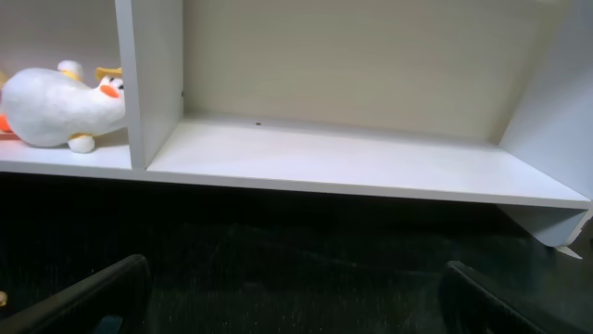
the white plush duck near x=60, y=107 z distance from camera - 29 centimetres
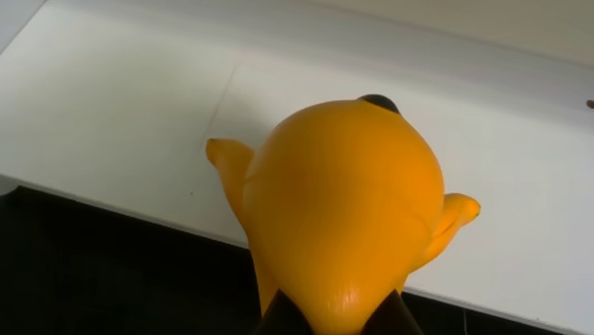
the point at x=492, y=177 z distance from camera - 25 centimetres
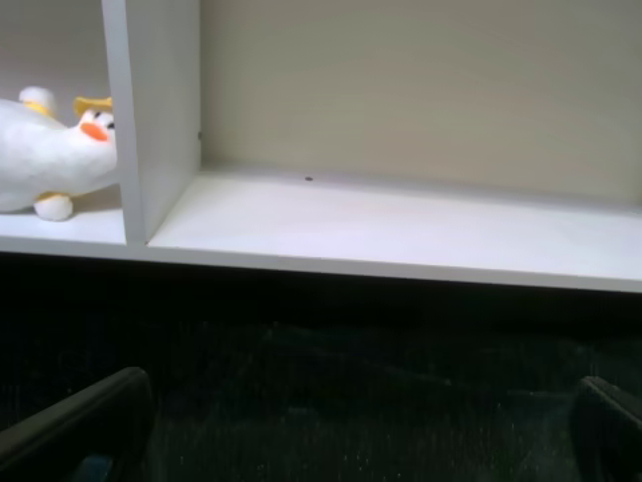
the white plush duck near x=22, y=153 z distance from camera - 31 centimetres
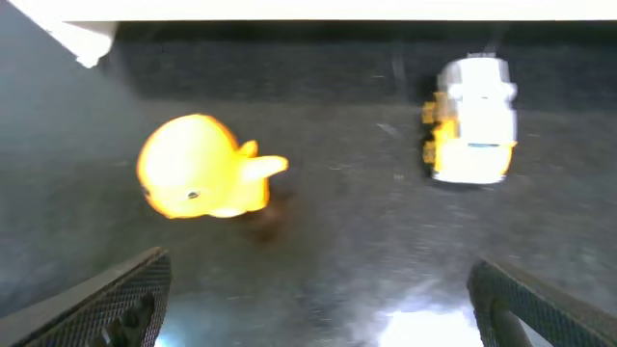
the point at x=591, y=260 z distance from camera - 27 centimetres
